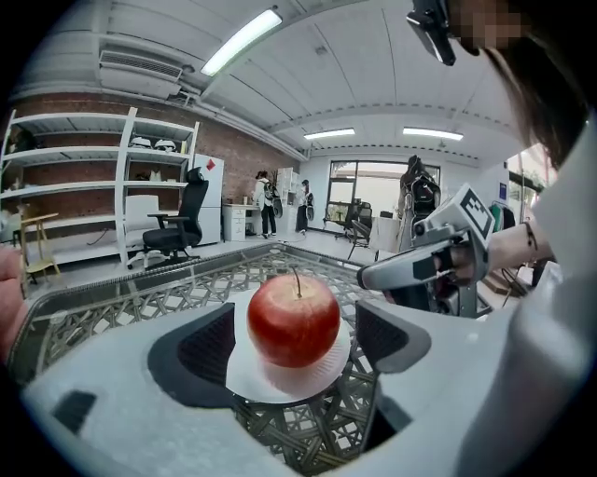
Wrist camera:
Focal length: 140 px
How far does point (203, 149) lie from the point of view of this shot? 7.4 ft.
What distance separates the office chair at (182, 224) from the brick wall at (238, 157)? 8.6 ft.
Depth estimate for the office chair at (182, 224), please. 3.5 ft.
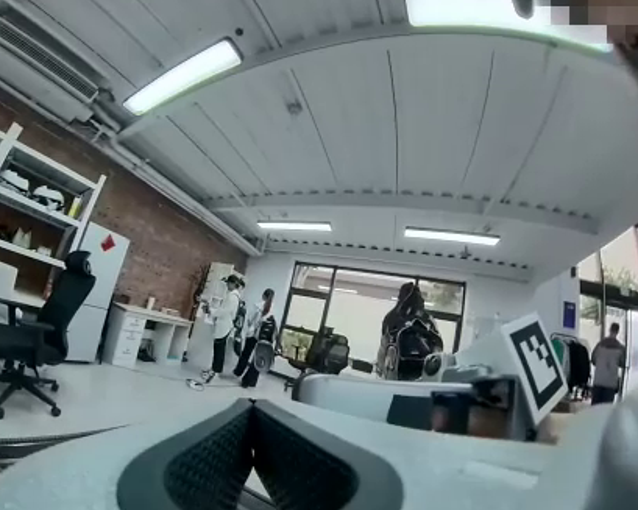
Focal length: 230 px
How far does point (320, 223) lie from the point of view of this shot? 11.4 ft.
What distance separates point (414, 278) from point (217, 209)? 13.4 ft.
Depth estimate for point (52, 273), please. 4.9 ft.
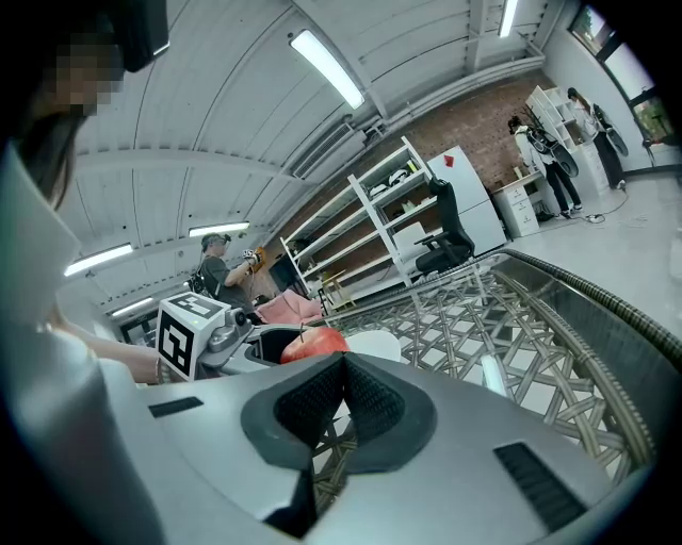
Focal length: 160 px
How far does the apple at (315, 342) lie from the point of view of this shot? 0.5 ft.
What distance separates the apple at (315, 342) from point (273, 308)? 6.4 ft.
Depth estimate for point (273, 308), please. 6.2 ft.
